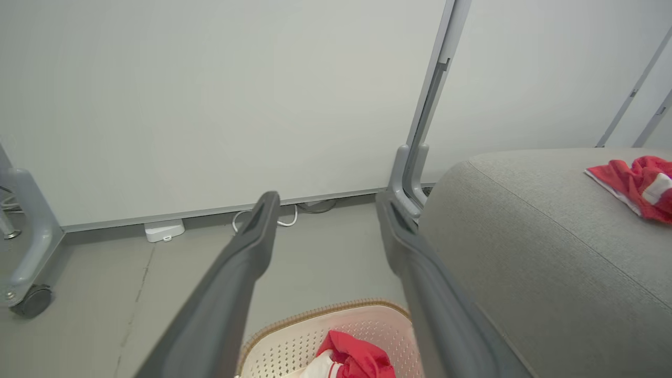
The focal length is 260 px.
The distance from the spot at pixel (158, 54) to the basket at (294, 336) is 56.2cm.
The spot at pixel (308, 239) has a depth from the camera of 74.7cm.
The basket at (294, 336) lies at roughly 40.3cm from the camera.
When the spot at pixel (51, 129) and the spot at pixel (494, 21) are compared by distance to the camera, the closer is the spot at pixel (51, 129).
